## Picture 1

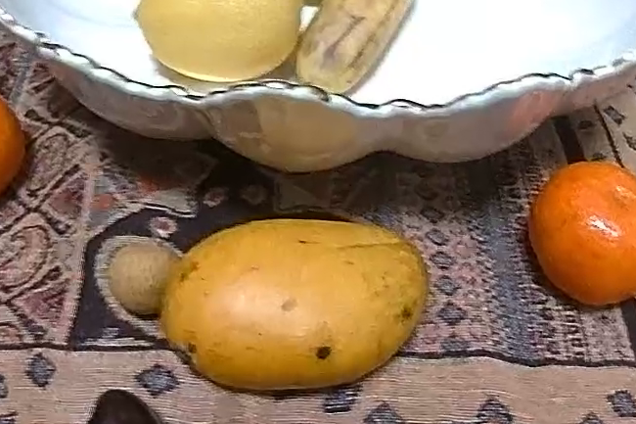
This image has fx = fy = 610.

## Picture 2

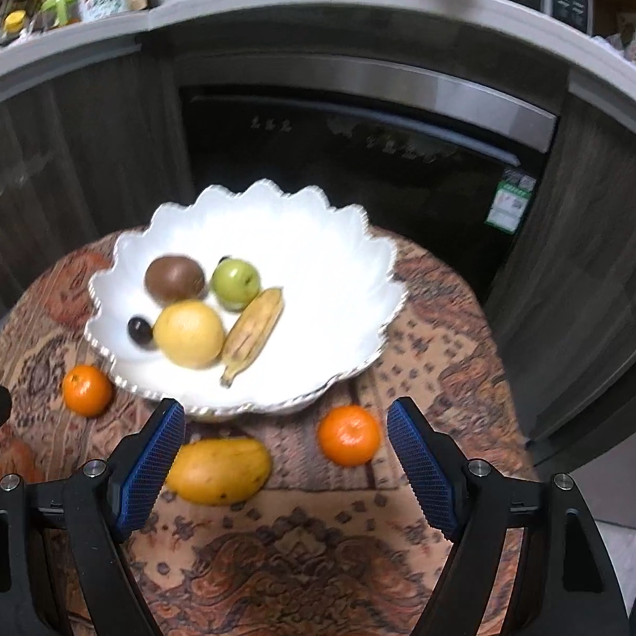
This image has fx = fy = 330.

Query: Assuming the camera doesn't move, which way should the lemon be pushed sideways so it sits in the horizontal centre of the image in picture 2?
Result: right
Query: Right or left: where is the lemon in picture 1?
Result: left
